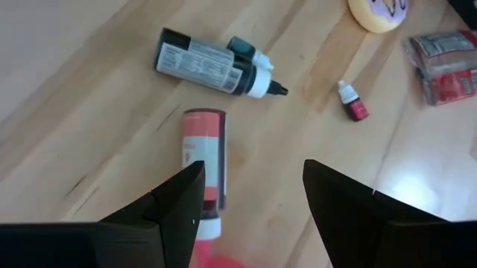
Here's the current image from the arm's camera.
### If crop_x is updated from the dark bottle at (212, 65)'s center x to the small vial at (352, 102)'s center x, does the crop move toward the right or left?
right

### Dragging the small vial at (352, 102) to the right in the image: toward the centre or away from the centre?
away from the centre

